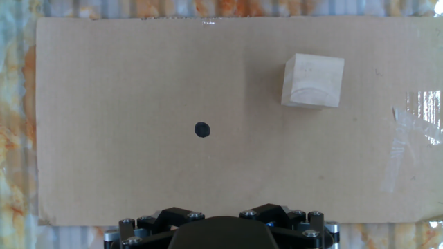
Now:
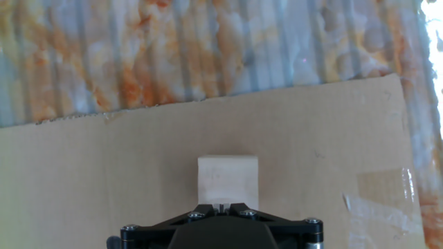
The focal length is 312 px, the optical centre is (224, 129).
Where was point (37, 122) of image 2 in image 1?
[143, 18]
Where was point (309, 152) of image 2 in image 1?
[371, 70]
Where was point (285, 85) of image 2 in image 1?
[357, 13]
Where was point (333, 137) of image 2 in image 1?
[391, 60]
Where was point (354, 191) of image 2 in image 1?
[401, 105]
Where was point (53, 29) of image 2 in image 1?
out of view
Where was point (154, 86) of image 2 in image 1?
[247, 0]
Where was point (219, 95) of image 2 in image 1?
[301, 14]
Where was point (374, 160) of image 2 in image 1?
[420, 83]
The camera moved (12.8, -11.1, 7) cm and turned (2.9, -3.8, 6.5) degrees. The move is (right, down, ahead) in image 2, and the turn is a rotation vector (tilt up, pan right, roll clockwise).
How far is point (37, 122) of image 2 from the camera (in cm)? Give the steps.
In image 1: (143, 18)
Lens distortion: small
Corrected for the turn = (143, 18) rotated by (-2.9, 3.8, -6.5) degrees = (155, 45)
Shift in x = 155 - 37 = 118 px
Pixels from centre = 155 - 224 = -69 px
Depth = (focal length × move right - pixels from centre × move ahead) / shift = (312 × 12.8 - (-69) × 7) / 118 = (3993.6 - (-483)) / 118 = 4476.6 / 118 = 37.9 cm
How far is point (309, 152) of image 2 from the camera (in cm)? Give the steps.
In image 1: (371, 70)
Lens distortion: small
Corrected for the turn = (371, 70) rotated by (-2.9, 3.8, -6.5) degrees = (388, 67)
Shift in y = 67 - 152 = -85 px
Pixels from centre = 67 - 129 = -62 px
Depth = (focal length × move down - pixels from centre × move ahead) / shift = (312 × (-11.1) - (-62) × 7) / (-85) = (-3463.2 - (-434)) / (-85) = -3029.2 / (-85) = 35.6 cm
